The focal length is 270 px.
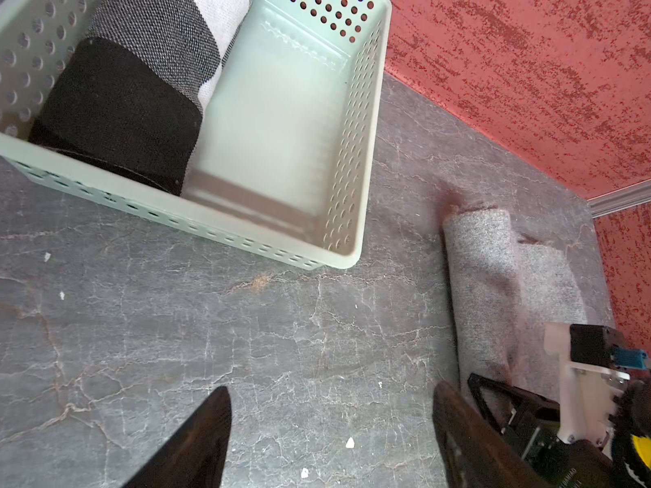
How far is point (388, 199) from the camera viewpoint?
364 millimetres

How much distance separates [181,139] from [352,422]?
28.2 centimetres

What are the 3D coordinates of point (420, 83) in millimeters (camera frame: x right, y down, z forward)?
(164, -260, 466)

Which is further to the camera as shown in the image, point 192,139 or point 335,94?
point 335,94

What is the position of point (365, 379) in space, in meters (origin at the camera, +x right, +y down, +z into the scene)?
(0.042, 0.133, 0.287)

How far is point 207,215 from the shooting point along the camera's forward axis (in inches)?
7.04

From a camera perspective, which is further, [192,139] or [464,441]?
[192,139]

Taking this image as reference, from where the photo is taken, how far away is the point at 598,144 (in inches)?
20.18

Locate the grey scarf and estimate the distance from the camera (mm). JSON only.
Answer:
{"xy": [481, 287], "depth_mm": 337}

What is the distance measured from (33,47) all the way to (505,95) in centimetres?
58.0

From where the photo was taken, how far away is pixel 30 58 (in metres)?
0.179

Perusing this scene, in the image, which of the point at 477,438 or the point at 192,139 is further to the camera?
the point at 192,139

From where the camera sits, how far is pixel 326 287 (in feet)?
0.965

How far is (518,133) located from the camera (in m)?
0.521

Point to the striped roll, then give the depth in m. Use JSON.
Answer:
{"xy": [134, 83], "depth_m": 0.195}

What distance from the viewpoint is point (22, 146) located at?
157mm

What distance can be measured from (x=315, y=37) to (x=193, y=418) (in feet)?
1.392

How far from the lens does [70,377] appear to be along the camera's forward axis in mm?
196

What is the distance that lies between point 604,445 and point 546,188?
49.3cm
